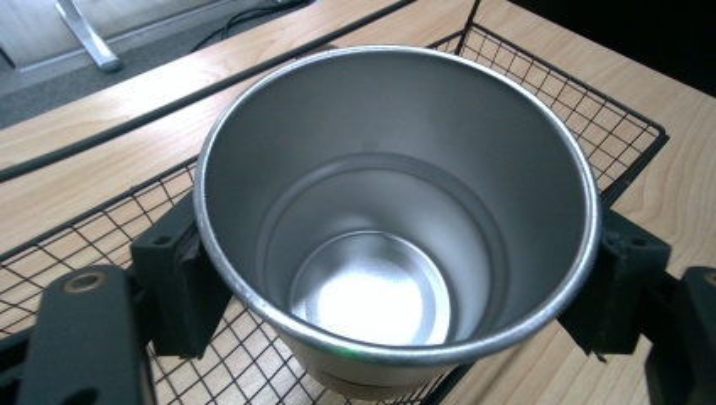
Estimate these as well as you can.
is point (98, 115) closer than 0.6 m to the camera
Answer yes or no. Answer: Yes.
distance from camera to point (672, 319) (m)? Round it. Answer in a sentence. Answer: In camera coordinates, point (672, 319) has a depth of 0.07 m.
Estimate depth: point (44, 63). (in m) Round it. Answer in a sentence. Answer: The depth of point (44, 63) is 1.34 m.
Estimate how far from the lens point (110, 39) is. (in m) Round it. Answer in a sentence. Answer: The range from the camera to point (110, 39) is 1.44 m.
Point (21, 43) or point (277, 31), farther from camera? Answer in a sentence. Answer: Seen from the camera, of point (21, 43) and point (277, 31) the further one is point (21, 43).
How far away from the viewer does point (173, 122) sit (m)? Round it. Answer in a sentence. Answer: Looking through the camera, point (173, 122) is about 0.30 m away.
